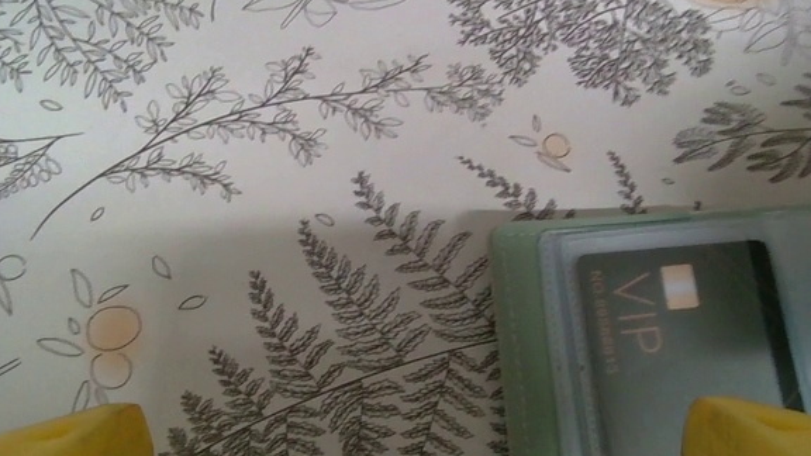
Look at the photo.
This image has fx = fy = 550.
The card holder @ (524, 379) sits 4.7 centimeters from the gripper's fingertips.
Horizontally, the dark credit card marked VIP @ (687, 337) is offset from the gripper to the right.
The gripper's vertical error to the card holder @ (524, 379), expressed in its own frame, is 2.0 centimeters down.
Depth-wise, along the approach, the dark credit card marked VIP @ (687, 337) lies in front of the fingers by 4.0 centimeters.
